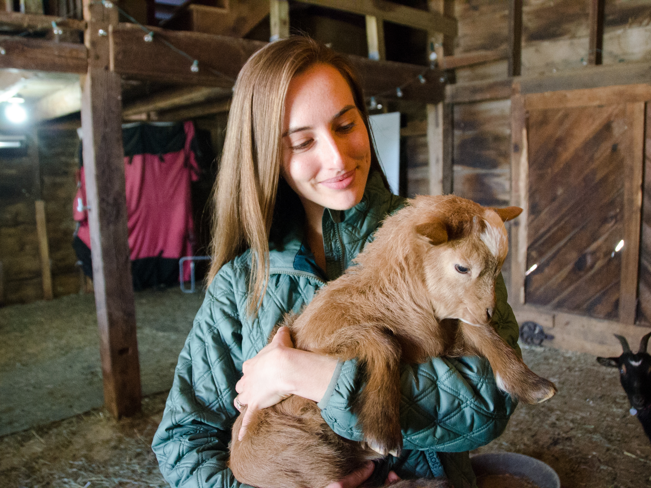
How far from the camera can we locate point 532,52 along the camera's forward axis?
535cm

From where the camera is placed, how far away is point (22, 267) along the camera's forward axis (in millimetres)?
7668

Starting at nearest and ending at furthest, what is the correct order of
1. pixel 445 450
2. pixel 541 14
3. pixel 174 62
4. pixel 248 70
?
pixel 445 450, pixel 248 70, pixel 174 62, pixel 541 14

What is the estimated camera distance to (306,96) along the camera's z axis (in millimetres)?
1461

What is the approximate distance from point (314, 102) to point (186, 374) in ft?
2.99

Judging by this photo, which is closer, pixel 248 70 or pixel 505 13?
pixel 248 70

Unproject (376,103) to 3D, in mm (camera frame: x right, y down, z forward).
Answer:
(546, -1497, 5447)

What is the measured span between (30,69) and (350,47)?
406cm

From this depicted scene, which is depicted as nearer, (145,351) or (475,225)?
(475,225)

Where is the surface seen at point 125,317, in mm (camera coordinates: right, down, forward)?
(-1507, 551, 3858)

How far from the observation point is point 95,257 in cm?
378

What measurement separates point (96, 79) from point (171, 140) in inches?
163

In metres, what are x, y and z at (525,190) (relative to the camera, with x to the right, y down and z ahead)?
(2.03, -0.54, 5.17)

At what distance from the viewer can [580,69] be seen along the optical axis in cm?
472

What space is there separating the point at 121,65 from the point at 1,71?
152 cm

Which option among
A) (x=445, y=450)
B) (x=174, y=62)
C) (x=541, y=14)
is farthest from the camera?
(x=541, y=14)

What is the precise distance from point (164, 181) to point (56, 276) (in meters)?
2.34

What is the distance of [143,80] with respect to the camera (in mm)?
4691

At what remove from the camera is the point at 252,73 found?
1.48 m

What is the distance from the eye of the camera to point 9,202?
756 cm

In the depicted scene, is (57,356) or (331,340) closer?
(331,340)

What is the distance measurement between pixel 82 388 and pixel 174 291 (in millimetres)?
3489

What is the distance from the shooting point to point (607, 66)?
4.55 metres
